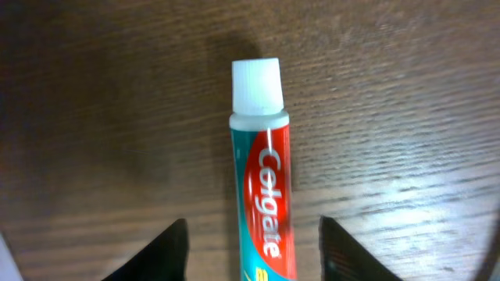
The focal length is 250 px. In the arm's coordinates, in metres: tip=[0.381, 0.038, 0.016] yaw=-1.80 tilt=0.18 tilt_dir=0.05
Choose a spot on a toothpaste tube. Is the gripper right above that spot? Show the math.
Toothpaste tube: at (259, 120)
Where the gripper would land: (248, 223)
Offset right in the picture ≈ 0.004 m
Offset up in the picture ≈ 0.042 m
Picture right, in the arm's axes = (cos(yaw), sin(yaw)) = (cos(-1.80), sin(-1.80)) = (-0.227, -0.974)
Picture up, in the arm's axes = (-sin(yaw), cos(yaw)) = (0.974, -0.227)
Move = offset right × picture right + offset up × picture up = 0.004 × (-0.227, -0.974) + 0.042 × (0.974, -0.227) = (0.040, -0.013) m
Target = tip + move = (0.381, 0.038) + (0.040, -0.013) = (0.421, 0.025) m
Length of the move = √(0.040² + (-0.013)²) = 0.042 m
Lined up (within 0.02 m)? 0.042 ≥ 0.02, so no
